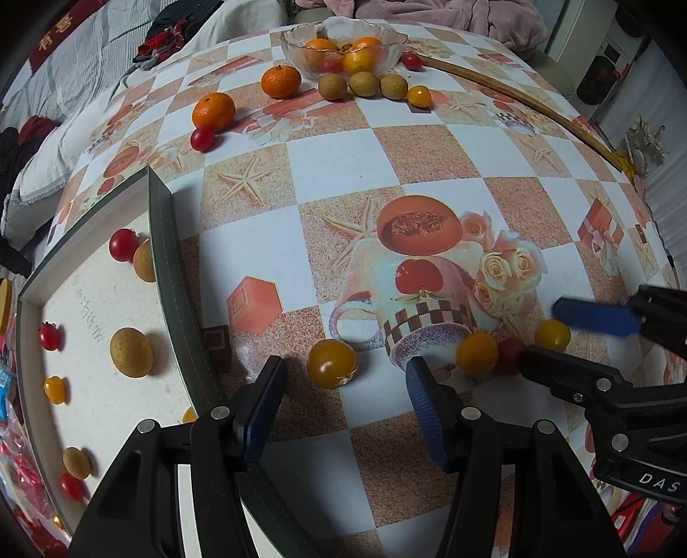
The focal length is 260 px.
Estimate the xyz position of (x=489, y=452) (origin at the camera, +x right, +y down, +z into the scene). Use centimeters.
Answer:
(4.0, 4.4, 5.6)

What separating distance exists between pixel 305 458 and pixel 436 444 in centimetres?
7.1

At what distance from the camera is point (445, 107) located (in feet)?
0.62

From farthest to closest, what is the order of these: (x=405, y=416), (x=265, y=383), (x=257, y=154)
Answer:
(x=257, y=154), (x=405, y=416), (x=265, y=383)

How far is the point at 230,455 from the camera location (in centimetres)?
6.1

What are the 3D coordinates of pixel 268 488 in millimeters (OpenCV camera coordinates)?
(-38, 94, 99)

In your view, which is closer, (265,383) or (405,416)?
(265,383)

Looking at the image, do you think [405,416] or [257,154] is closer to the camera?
[405,416]

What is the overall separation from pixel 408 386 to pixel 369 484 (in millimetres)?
55

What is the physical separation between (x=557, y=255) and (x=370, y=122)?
17.4cm

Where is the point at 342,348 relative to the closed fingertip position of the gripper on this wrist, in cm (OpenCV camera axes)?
(-0.1, -1.1, -2.0)

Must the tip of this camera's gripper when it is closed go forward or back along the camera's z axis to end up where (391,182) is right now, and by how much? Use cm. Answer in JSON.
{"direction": "forward", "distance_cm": 2.7}

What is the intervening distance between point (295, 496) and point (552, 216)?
0.25 metres

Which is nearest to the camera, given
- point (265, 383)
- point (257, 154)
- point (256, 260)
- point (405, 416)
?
point (265, 383)

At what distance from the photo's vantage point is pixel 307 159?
164 mm

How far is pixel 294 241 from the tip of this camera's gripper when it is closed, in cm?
7.1

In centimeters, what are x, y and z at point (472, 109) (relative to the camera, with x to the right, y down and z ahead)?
(12.4, -18.0, 19.2)

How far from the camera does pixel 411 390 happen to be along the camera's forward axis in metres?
0.11

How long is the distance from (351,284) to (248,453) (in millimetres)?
95

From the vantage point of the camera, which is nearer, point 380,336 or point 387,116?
point 380,336

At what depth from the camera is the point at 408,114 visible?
0.18 m

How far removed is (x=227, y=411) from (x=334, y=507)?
0.08m

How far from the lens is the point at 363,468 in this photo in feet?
0.36

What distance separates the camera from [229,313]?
0.433 feet

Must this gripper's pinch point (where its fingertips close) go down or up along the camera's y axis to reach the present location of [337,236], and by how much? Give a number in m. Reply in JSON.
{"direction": "up", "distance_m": 0.066}

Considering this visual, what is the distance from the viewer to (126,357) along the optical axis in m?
0.10

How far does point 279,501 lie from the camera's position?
0.10 meters
